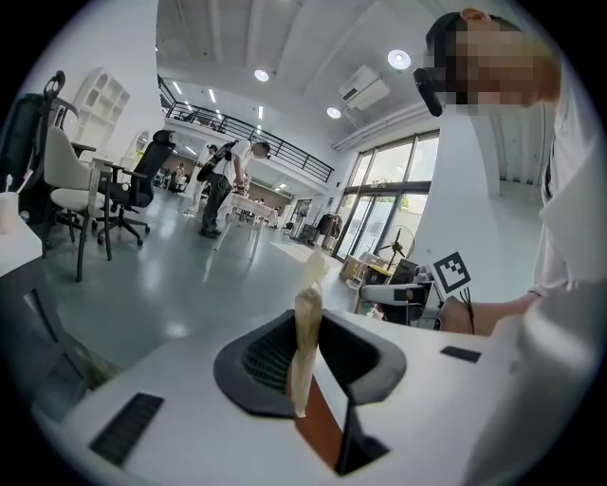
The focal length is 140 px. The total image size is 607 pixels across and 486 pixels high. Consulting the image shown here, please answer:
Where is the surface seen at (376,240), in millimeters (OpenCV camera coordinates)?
(1876, -23, 3466)

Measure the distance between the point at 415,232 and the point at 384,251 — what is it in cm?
92.8

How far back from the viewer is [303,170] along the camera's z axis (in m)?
5.52

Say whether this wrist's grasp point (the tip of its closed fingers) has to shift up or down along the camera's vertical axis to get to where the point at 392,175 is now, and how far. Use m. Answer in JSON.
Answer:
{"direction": "up", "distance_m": 1.925}

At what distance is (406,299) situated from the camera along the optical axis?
0.19 metres

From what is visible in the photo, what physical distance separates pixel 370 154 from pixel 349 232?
120.22 inches

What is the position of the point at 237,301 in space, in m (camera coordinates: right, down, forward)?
(-0.484, 0.442, 0.957)

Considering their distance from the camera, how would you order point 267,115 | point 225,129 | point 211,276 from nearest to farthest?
point 211,276, point 225,129, point 267,115

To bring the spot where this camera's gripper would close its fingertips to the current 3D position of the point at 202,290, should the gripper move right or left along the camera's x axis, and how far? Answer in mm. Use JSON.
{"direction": "left", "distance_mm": 732}

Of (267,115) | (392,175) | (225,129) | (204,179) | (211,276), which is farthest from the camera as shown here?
(267,115)

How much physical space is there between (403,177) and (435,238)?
1928 mm

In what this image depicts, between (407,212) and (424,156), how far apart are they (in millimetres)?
1575

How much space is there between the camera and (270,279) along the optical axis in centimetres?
152.2

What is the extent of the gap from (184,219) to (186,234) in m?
0.87

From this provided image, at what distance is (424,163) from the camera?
258.1cm

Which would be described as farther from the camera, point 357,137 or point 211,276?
point 357,137

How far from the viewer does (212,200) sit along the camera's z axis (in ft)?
5.83

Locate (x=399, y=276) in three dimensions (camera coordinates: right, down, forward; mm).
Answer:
(1298, 475, 1690)

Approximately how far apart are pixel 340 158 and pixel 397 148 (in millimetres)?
2735

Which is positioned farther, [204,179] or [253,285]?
[204,179]

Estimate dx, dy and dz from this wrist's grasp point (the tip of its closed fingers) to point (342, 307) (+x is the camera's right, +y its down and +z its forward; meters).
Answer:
(0.458, 0.722, 1.463)

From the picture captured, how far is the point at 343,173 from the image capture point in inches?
204.19

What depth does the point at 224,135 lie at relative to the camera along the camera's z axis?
13.464 ft

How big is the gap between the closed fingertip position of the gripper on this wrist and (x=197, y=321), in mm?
884

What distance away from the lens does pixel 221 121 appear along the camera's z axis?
4.21 metres

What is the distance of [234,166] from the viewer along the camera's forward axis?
1.71 metres

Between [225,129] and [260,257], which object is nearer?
[260,257]
